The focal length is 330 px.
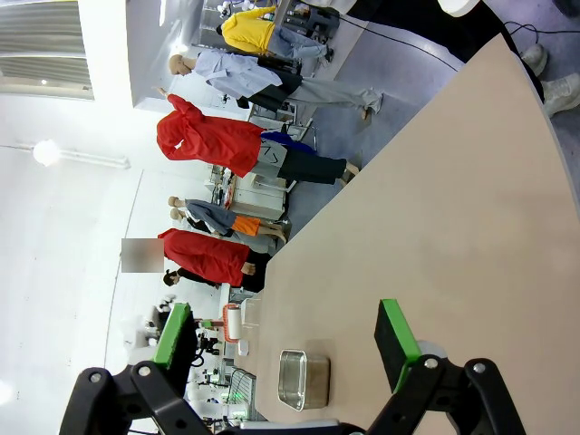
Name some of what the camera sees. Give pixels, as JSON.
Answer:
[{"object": "pan", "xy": [304, 379]}]

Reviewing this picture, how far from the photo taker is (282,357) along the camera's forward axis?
2.446 feet

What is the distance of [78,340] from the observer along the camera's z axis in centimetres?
403.2

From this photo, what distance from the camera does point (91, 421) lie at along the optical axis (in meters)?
0.063

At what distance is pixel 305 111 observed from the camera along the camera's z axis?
422.0cm

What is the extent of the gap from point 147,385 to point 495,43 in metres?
0.477

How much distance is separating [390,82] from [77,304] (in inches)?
196.59

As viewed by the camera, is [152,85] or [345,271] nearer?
[345,271]

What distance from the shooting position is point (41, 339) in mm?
3786

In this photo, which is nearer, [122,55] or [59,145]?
[122,55]

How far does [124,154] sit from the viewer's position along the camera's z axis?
465.0cm

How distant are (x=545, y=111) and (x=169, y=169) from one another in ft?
17.746

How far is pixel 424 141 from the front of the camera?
46.0cm

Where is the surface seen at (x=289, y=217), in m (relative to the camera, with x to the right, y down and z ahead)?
(-0.017, -0.088, 4.156)

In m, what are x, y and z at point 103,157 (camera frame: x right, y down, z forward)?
(-3.035, -1.083, 4.660)

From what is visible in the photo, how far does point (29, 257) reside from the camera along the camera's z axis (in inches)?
157.65

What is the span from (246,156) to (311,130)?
192.6cm

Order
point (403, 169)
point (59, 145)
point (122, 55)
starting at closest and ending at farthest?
point (403, 169)
point (122, 55)
point (59, 145)
